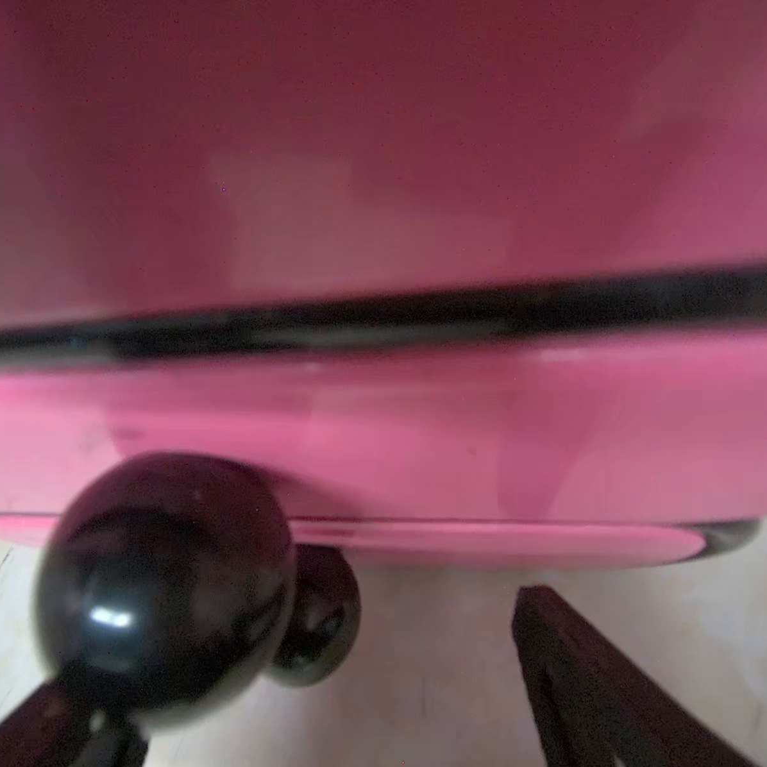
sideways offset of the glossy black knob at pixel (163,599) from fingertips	0.8 inches left
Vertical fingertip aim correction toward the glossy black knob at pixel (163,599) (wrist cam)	up
